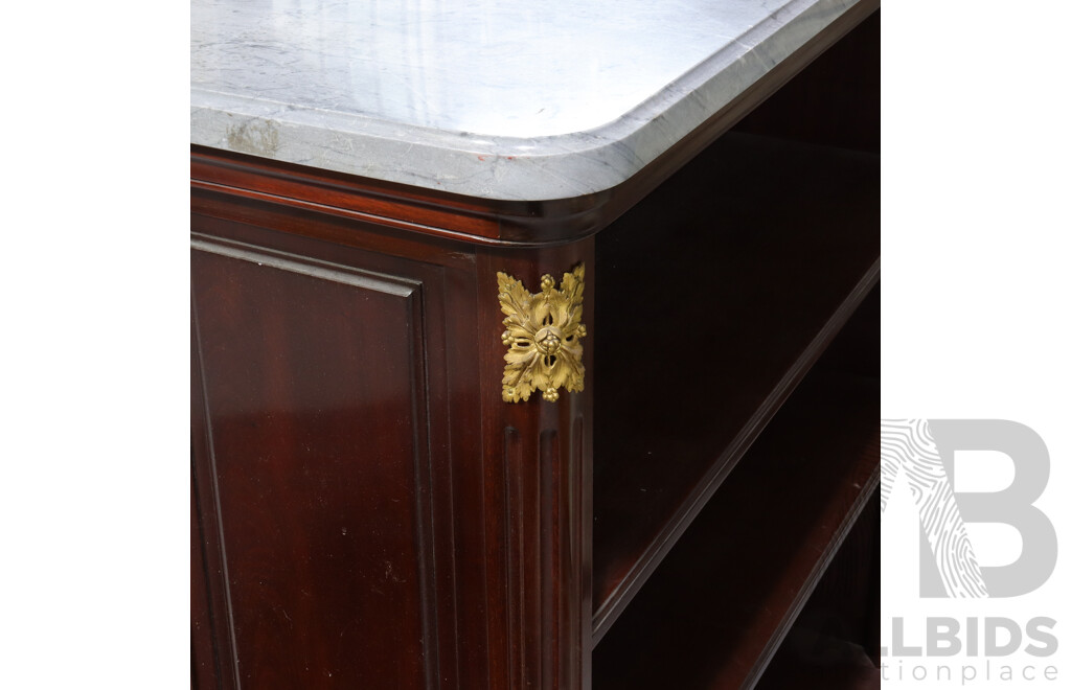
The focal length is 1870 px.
Depth to the surface at [670, 350], please. Use cm. Approx. 149.8 centimetres
Report the depth value at the acanthus leaf ornament at [542, 336]. Use cm. Approx. 105.5 centimetres
How far off is the surface at [483, 532] from whoever took this picture (cm)? Approx. 113.3 centimetres
How far is the acanthus leaf ornament at [542, 336] located from the surface at [483, 532] (cm)? Approx. 14.6 centimetres
Please tell me the depth of the surface at [439, 296] as seen from the camera. Use cm. Approx. 108.1 centimetres
